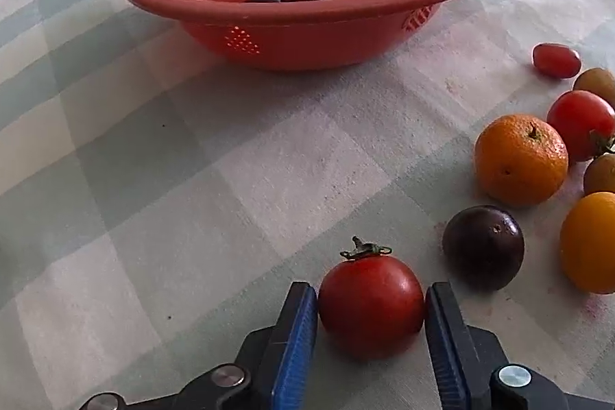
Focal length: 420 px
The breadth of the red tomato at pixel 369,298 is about 1 inch.
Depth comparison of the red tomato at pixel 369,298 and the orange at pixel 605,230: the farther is the orange.
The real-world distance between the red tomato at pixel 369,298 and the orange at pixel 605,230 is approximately 3 inches.
